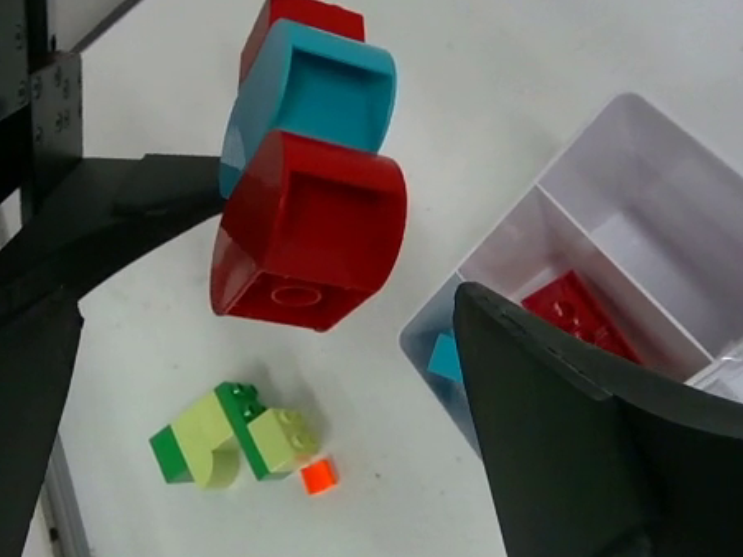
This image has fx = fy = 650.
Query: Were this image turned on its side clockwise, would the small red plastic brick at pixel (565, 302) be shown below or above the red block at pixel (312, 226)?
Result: below
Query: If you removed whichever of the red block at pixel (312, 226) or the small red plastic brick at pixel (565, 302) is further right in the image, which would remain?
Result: the red block
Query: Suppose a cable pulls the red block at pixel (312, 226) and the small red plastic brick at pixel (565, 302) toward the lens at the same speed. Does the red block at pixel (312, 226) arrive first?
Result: yes
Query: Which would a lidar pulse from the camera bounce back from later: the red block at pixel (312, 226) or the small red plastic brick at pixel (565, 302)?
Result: the small red plastic brick
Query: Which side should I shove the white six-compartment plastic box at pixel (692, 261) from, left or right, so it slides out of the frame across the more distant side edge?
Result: right
